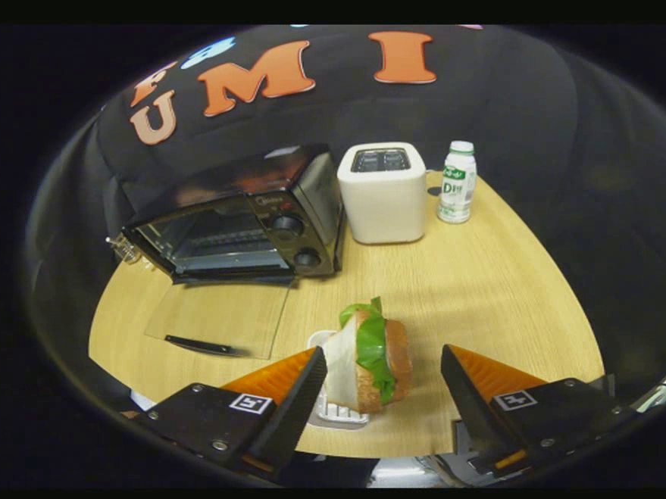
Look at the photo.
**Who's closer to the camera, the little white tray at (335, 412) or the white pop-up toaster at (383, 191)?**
The little white tray.

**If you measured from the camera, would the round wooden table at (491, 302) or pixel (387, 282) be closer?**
The round wooden table at (491, 302).

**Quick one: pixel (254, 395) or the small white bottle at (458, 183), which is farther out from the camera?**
The small white bottle at (458, 183).

